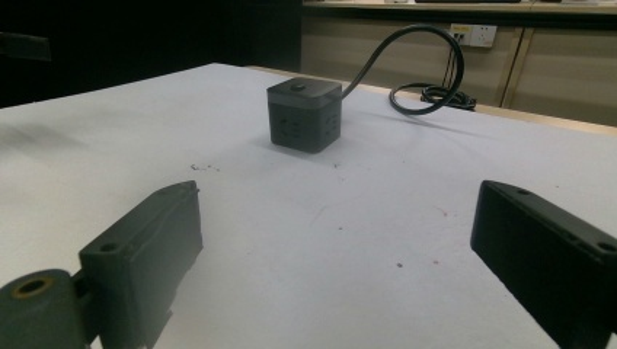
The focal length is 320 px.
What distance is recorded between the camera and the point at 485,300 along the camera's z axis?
6.37 inches

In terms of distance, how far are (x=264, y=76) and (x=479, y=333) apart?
53.4 centimetres

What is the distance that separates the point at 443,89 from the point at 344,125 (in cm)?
20.9

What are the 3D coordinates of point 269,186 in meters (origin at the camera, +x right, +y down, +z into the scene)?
(-0.031, 0.011, 0.261)

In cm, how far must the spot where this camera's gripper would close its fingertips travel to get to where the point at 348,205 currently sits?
12.7

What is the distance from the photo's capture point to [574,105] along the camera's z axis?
1.196m

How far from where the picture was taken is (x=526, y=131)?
34.8 centimetres

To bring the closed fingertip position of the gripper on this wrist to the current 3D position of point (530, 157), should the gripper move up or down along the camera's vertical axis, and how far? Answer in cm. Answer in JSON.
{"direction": "up", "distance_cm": 2.2}

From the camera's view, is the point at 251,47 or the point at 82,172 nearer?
the point at 82,172

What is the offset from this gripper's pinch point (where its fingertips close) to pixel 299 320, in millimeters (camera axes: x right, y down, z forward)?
(-13, 66, 43)

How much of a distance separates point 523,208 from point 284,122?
0.263m

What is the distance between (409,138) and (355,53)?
1.420 metres

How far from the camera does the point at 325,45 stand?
1.707 metres

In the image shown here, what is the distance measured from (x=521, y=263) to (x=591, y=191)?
0.830 feet

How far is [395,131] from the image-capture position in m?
0.356

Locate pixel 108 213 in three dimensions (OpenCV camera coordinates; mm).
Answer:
(-148, 29, 233)

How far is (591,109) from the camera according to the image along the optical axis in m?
1.173

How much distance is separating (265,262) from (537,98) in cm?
146.7

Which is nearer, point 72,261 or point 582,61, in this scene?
point 72,261

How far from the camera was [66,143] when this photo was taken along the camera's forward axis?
13.50 inches

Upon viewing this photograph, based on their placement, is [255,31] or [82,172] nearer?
[82,172]

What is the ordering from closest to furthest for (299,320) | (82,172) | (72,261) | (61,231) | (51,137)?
(299,320) < (72,261) < (61,231) < (82,172) < (51,137)

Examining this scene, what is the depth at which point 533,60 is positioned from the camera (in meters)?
1.216

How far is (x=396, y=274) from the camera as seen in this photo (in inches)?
7.03

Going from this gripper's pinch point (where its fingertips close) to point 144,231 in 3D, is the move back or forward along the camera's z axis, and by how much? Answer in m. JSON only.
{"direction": "back", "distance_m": 0.045}

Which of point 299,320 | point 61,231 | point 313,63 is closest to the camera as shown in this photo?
point 299,320

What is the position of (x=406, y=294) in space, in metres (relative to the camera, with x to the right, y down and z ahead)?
(0.052, 0.064, 0.166)
